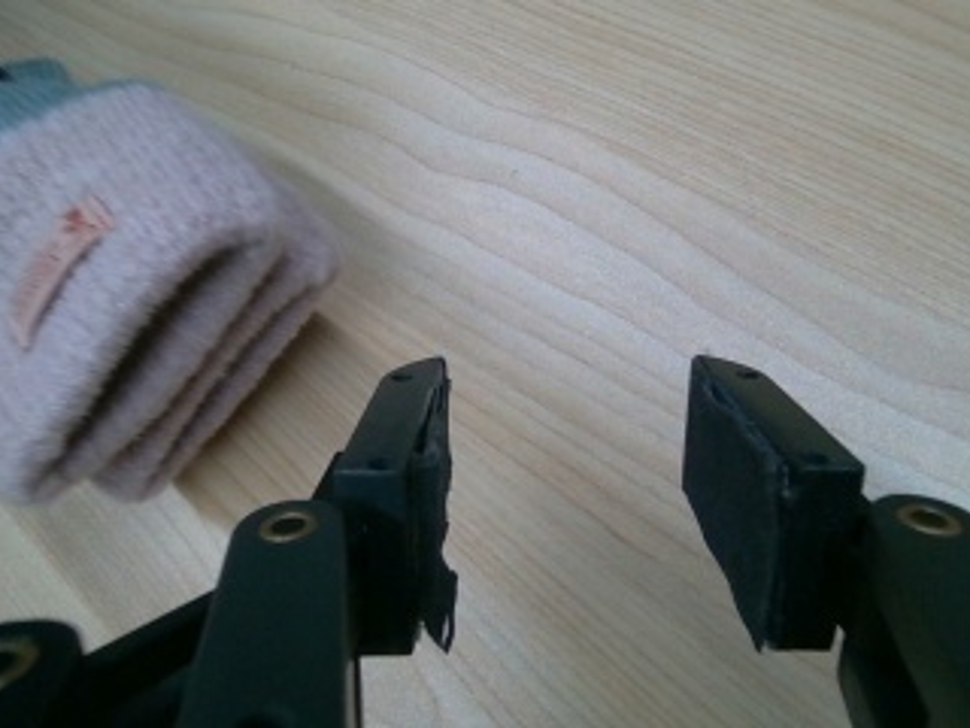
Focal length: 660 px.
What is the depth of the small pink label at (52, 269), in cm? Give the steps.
Physical size ≈ 2.9 cm
Opposite edges: (13, 325), (98, 204)
Apparent size = √((98 - 13)² + (325 - 204)²) = 148 px
Depth = focal length · physical size / apparent size = 660 · 2.9 / 148 = 12.9 cm
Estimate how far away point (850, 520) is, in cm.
7.0
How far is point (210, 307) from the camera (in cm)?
13.3
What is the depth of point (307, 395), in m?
0.172
